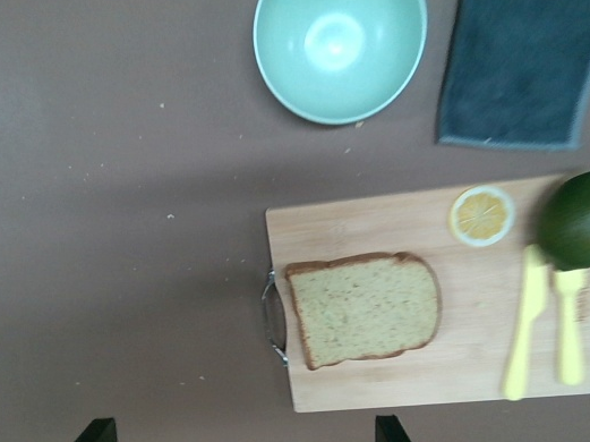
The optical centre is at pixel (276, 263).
> Camera-frame coordinates of the slice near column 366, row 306 (x right, y up, z backward), in millimeters?
90, -43, -438
